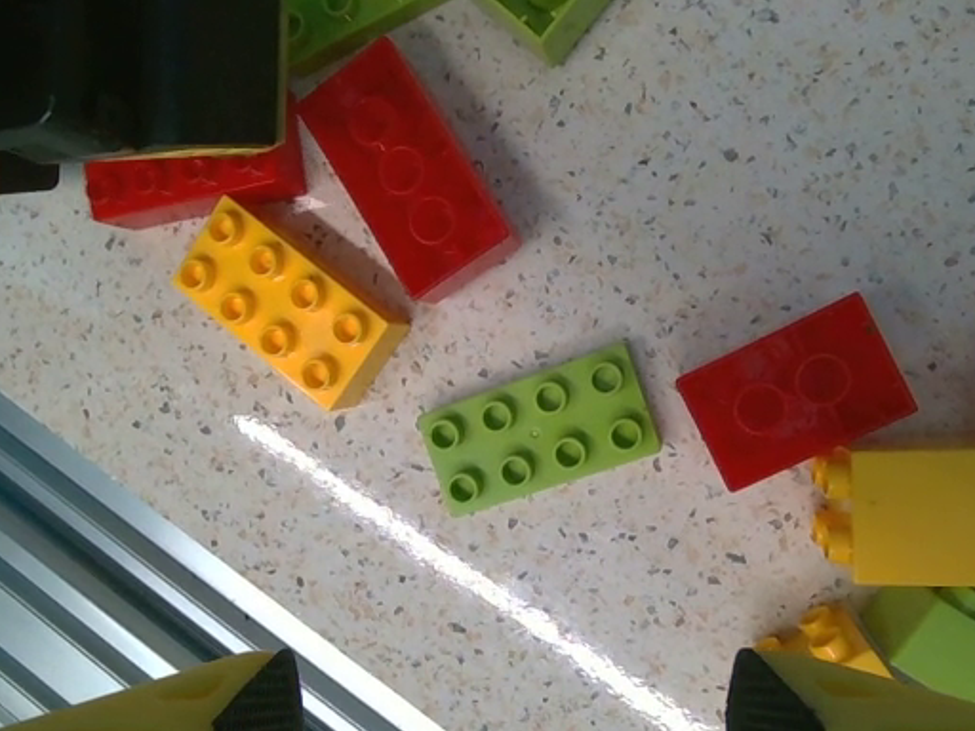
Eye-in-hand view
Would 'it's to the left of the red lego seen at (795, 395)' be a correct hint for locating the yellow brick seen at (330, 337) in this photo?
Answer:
yes
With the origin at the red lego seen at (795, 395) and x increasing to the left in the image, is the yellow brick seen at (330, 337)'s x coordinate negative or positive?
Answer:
positive
